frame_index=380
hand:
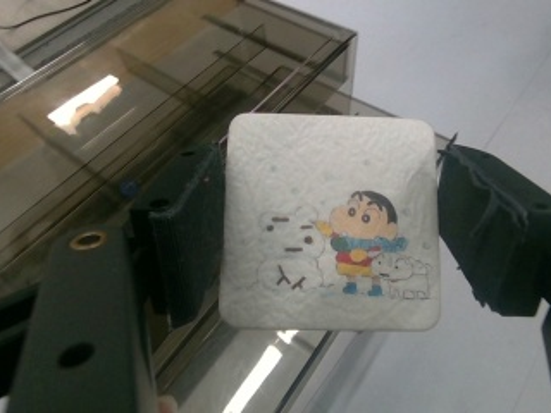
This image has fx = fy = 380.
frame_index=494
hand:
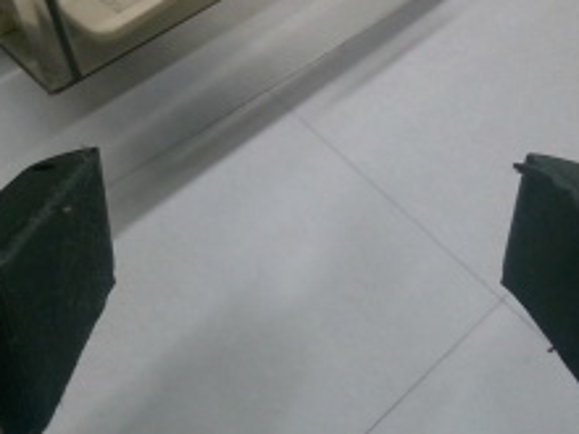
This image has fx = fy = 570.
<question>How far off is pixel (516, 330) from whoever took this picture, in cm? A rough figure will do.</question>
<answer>I'd say 14 centimetres.</answer>
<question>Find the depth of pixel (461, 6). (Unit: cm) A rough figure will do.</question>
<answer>About 21 centimetres.</answer>
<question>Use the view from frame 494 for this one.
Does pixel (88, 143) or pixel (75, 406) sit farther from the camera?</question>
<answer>It would be pixel (88, 143).</answer>
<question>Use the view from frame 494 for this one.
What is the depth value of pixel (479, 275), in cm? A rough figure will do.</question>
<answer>About 15 centimetres from the camera.</answer>
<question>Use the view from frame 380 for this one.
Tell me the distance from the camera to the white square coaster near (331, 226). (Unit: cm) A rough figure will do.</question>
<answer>Approximately 9 centimetres.</answer>
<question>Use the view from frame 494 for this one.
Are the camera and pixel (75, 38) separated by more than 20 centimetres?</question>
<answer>no</answer>
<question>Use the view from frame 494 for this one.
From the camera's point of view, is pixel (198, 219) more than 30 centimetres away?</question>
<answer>no</answer>
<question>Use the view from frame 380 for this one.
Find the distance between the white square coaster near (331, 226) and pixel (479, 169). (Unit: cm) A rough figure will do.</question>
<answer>4 centimetres</answer>
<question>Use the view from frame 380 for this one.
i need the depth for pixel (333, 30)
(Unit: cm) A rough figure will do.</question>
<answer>Roughly 22 centimetres from the viewpoint.</answer>
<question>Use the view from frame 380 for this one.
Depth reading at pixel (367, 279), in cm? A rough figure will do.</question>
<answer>9 centimetres or so.</answer>
